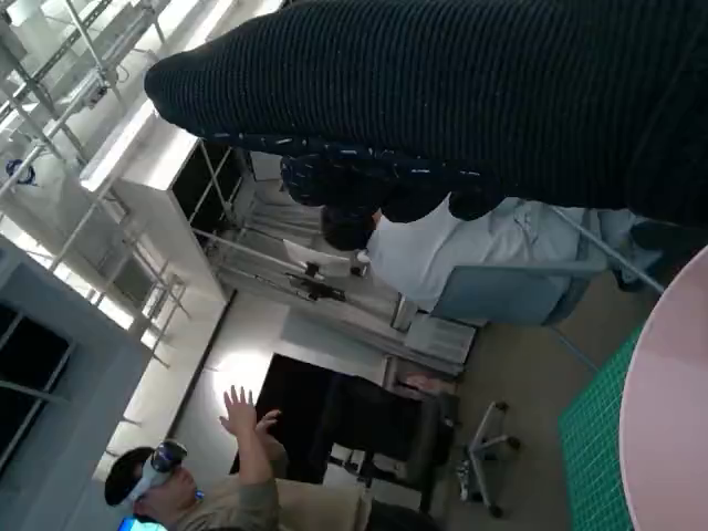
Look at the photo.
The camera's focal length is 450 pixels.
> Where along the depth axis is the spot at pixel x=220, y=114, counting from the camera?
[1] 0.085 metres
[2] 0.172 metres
1
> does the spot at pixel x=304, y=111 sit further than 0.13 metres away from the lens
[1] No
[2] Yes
1
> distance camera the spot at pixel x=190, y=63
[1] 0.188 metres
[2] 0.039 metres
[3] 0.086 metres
3
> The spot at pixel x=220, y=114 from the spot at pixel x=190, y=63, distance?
0.012 metres
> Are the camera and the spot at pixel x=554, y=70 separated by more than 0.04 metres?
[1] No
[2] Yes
2
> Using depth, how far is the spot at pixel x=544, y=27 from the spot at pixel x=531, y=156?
0.019 metres
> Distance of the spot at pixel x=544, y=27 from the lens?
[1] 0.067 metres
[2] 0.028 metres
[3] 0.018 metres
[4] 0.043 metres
1
